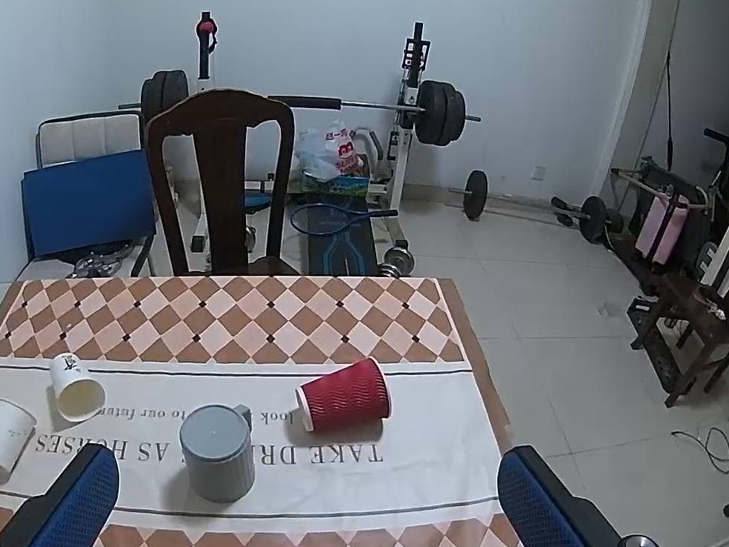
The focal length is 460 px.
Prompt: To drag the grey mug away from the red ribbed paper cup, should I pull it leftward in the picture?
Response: Yes

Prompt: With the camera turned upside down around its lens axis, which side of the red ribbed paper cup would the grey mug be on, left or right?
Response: Right

